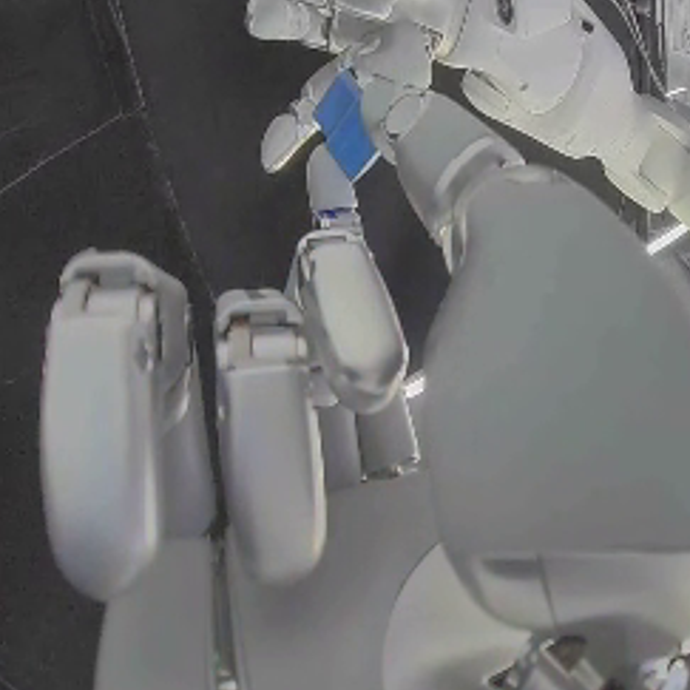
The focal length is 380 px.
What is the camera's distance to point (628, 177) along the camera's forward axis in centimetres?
34.2

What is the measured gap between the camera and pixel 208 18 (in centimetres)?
73.1

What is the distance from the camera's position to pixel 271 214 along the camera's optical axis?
1.00m

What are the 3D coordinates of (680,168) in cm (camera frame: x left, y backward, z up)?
(-38.9, -30.6, 15.1)

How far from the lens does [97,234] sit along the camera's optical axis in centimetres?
75.8

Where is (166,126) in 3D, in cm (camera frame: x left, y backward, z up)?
(45.8, -82.9, 40.1)

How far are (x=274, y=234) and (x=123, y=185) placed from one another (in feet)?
1.33

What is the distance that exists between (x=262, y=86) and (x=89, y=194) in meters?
0.45

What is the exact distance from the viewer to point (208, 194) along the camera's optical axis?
0.94 metres

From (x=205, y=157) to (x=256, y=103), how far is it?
0.17 metres

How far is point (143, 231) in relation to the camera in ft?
2.79

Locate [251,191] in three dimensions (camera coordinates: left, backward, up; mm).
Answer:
(253, -957, 310)

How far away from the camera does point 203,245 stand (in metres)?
0.99

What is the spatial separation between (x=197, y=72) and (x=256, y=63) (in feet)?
0.49

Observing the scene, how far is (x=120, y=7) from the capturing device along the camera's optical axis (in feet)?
2.20

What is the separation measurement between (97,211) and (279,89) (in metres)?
0.48

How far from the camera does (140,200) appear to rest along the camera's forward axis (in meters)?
0.83
